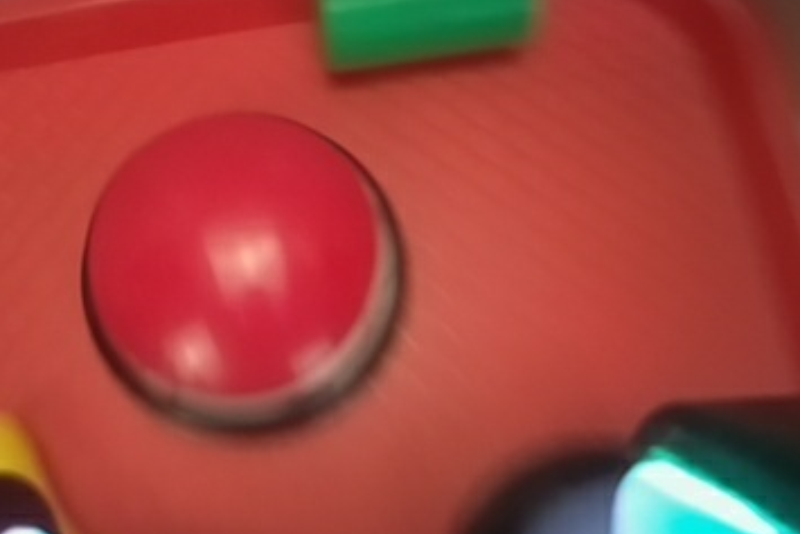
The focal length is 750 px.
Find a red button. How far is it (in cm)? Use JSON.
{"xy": [240, 262], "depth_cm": 17.4}
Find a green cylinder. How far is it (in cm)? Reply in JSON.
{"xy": [424, 7], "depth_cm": 20.3}
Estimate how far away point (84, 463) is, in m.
0.20
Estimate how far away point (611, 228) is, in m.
0.22
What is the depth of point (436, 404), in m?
0.20
